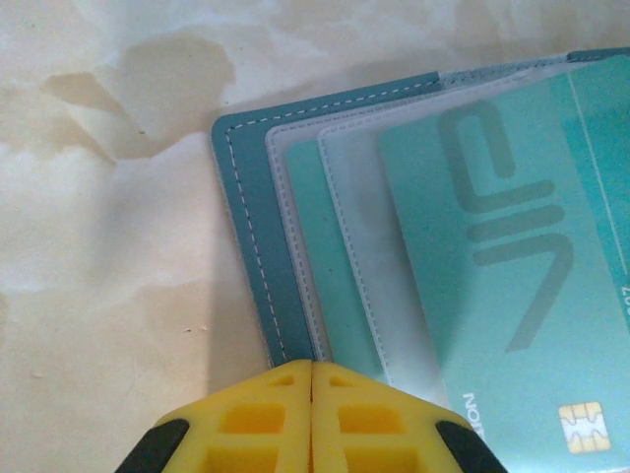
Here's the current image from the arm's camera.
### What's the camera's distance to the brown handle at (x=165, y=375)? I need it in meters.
I don't see any brown handle in this image.

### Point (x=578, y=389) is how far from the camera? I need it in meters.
Along the camera's viewing axis, point (x=578, y=389) is 0.084 m out.

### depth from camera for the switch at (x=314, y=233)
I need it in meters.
I can't find the switch in this picture.

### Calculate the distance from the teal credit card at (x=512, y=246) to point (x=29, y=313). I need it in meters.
The vector from the teal credit card at (x=512, y=246) to point (x=29, y=313) has a length of 0.101 m.

